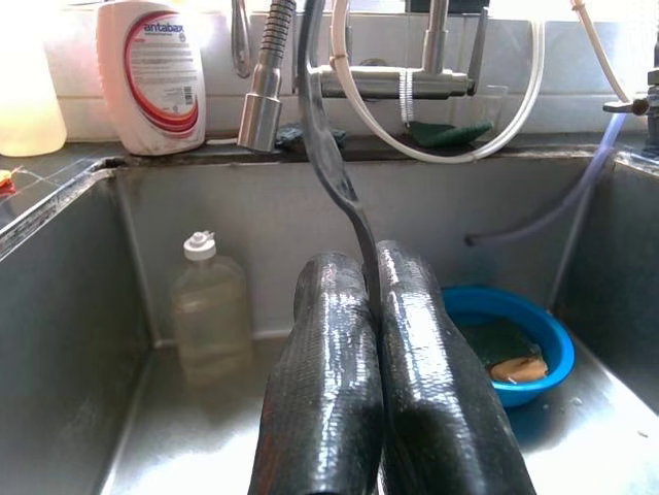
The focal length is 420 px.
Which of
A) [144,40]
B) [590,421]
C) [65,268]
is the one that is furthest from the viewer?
[590,421]

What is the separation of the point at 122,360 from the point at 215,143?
0.227m

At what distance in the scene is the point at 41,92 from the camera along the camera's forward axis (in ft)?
1.241

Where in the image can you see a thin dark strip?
(336, 175)

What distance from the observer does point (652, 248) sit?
1.262 feet

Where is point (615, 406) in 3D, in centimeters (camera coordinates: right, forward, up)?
(28.0, 40.1, -15.9)

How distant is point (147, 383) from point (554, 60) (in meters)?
0.557

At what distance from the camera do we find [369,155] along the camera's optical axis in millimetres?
410

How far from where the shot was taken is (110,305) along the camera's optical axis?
1.180 feet

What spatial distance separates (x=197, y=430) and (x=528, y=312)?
372mm

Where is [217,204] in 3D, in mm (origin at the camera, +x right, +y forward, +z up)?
(-115, 409, 42)

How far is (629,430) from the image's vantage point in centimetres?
37.9

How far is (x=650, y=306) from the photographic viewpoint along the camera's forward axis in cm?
39.0

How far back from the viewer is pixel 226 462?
1.146 feet

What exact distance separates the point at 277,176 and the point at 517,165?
25.8cm

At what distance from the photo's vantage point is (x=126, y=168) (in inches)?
14.96

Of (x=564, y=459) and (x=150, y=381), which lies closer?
(x=564, y=459)

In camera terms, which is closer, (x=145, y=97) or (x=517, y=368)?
(x=145, y=97)
